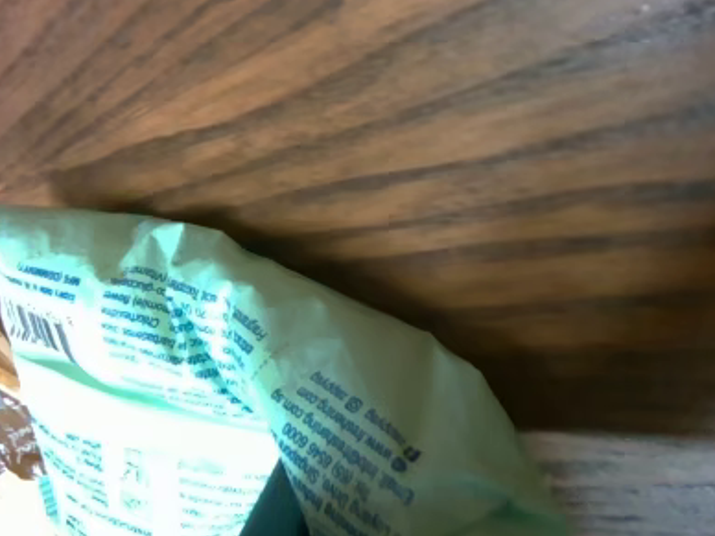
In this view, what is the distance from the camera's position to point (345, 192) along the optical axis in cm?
8.8

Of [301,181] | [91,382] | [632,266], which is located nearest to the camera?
[632,266]

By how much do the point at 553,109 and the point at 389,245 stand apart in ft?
0.104

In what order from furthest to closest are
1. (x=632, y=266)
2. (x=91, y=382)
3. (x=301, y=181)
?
(x=91, y=382)
(x=301, y=181)
(x=632, y=266)

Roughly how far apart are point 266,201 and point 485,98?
4.1 centimetres

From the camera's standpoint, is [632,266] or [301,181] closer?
[632,266]

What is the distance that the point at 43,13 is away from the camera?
103 mm

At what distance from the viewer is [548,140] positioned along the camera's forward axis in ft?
0.223

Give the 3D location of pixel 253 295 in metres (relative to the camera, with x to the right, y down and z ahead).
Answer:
(-0.015, 0.004, 0.087)

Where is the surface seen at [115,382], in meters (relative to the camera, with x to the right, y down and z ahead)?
(-0.043, 0.020, 0.108)

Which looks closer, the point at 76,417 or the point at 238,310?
the point at 238,310

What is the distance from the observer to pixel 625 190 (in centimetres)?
6.6

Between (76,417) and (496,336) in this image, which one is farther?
(76,417)

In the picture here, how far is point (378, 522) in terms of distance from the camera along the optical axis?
0.069 meters

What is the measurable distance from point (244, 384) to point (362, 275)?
24mm

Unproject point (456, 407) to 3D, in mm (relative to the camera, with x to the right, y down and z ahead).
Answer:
(13, 18, 77)

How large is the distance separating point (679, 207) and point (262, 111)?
0.189ft

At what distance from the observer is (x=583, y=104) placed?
0.064m

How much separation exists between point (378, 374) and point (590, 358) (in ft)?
0.094

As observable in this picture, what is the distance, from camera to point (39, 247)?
0.109 metres

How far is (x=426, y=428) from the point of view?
74mm

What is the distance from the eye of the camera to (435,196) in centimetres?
8.0

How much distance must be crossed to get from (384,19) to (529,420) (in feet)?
0.200
